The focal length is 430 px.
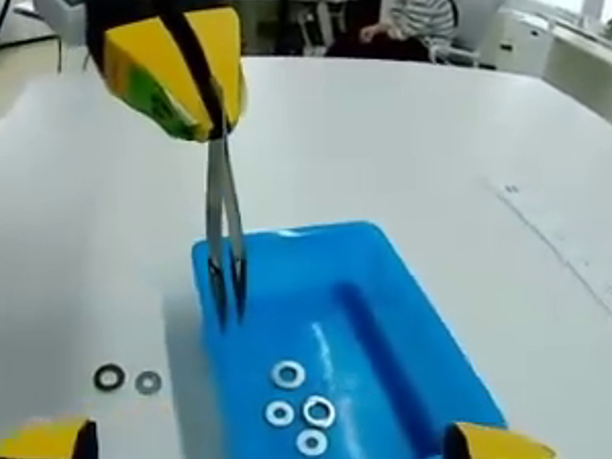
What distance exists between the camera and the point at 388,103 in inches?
24.89

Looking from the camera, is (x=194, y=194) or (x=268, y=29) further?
(x=268, y=29)

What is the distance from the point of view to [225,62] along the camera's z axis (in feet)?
0.450

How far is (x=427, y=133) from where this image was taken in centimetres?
55.7

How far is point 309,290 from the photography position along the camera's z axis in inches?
11.53

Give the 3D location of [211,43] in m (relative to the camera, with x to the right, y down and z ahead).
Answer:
(-0.032, -0.064, 0.136)

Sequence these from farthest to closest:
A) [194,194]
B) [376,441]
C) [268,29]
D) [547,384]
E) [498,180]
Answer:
[268,29], [498,180], [194,194], [547,384], [376,441]

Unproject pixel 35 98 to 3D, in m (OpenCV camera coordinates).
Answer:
(-0.412, -0.204, 0.548)

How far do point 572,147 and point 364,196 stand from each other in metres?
0.457

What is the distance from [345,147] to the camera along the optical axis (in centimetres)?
48.8

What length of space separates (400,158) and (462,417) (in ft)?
1.119

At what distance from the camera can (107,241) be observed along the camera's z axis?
31.7 centimetres

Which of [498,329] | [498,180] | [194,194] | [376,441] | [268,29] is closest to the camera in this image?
[376,441]

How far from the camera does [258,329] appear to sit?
266 mm

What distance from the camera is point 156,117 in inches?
5.37

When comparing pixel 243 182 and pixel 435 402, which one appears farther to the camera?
pixel 243 182

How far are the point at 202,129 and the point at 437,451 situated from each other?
0.655ft

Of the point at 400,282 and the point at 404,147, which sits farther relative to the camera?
the point at 404,147

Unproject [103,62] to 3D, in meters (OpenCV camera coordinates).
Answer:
(-0.070, -0.059, 0.131)

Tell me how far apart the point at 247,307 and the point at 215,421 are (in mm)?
85

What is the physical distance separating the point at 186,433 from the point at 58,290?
0.145 meters

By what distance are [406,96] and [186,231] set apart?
1.546 feet

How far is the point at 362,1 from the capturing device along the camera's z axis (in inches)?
83.89
